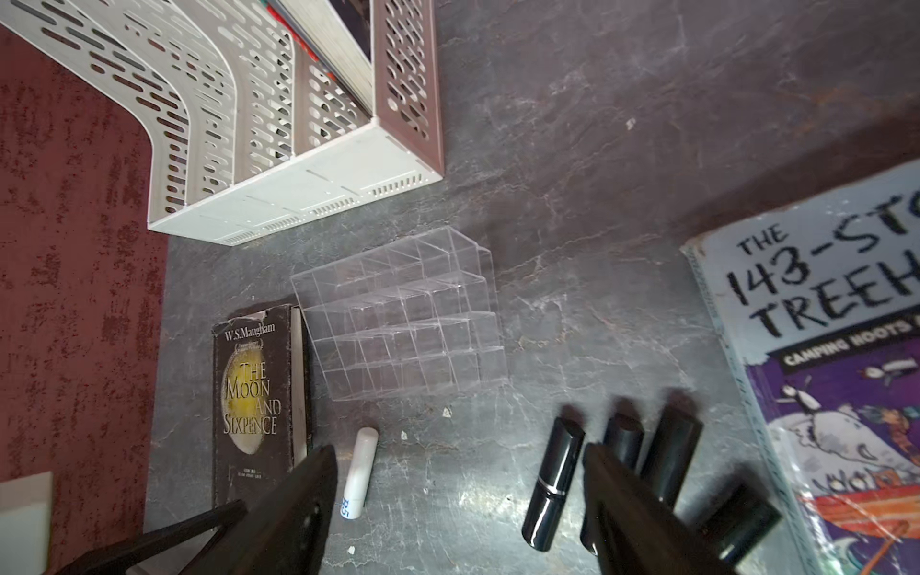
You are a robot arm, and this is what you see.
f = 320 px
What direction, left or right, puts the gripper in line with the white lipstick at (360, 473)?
left
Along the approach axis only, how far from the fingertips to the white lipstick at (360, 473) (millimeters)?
about 120 mm
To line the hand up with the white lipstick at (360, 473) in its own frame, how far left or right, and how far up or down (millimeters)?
84 mm to the left, 178 mm down
